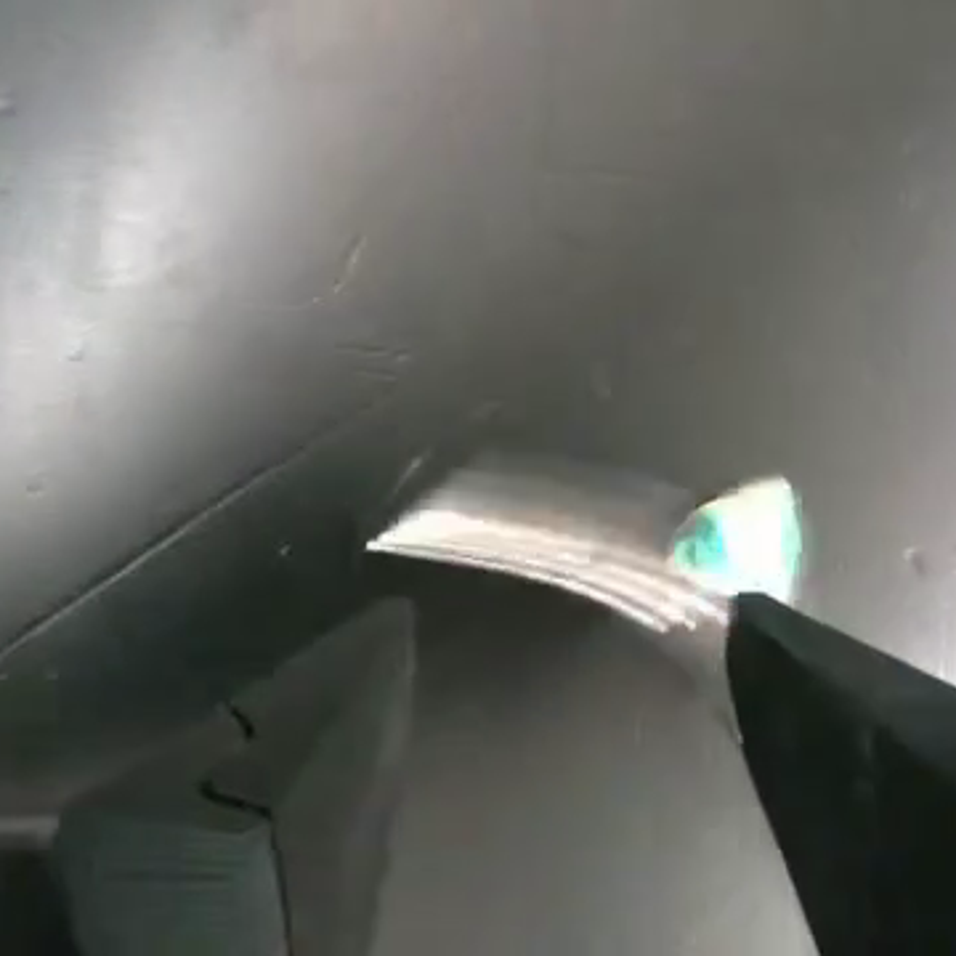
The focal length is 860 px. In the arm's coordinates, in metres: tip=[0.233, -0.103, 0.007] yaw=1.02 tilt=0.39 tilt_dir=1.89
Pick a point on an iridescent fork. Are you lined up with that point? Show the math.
Iridescent fork: at (561, 543)
Where the gripper would land: (546, 620)
Gap right in the image ~ 0.002 m
Gap up in the image ~ 0.010 m
Image right, in the arm's axes = (cos(yaw), sin(yaw)) = (cos(1.02), sin(1.02)) = (0.523, 0.852)
Image up, in the arm's axes = (-sin(yaw), cos(yaw)) = (-0.852, 0.523)
Move = gap right * image right + gap up * image up = 0.002 * (0.523, 0.852) + 0.010 * (-0.852, 0.523) = (-0.007, 0.007) m
Goal = tip + move = (0.233, -0.103) + (-0.007, 0.007) = (0.226, -0.096) m
Length of the move = sqrt((-0.007)**2 + 0.007**2) = 0.010 m
Lined up (within 0.02 m)? 0.010 < 0.02, so yes
